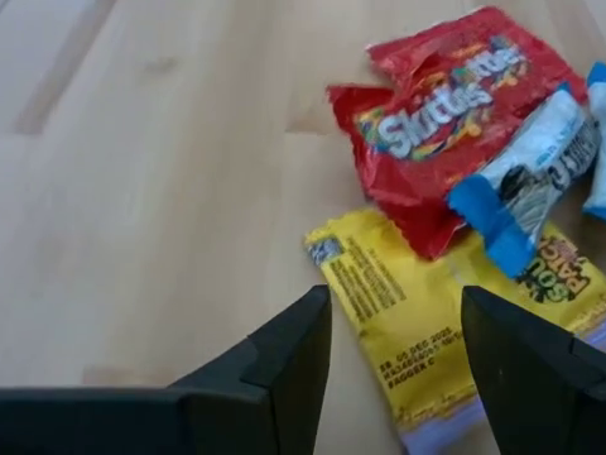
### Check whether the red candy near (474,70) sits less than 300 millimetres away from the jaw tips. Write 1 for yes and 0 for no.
1

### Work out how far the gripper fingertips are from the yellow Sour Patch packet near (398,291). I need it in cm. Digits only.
1.0

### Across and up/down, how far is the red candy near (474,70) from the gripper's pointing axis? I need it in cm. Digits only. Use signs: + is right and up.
3.9, 6.1

